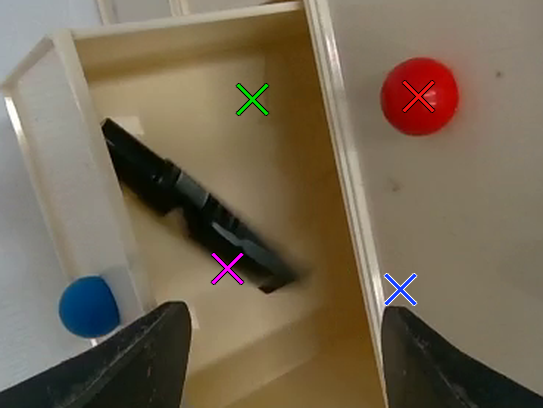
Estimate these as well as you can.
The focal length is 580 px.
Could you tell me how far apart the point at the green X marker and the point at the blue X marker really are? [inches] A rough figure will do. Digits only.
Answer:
4
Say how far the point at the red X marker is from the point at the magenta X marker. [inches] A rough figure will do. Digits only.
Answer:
4
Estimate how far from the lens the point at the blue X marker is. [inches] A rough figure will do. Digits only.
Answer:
7
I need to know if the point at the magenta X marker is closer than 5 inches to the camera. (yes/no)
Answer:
No
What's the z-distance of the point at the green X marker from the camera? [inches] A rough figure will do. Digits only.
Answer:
9
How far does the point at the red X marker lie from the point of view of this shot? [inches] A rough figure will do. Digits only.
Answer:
6
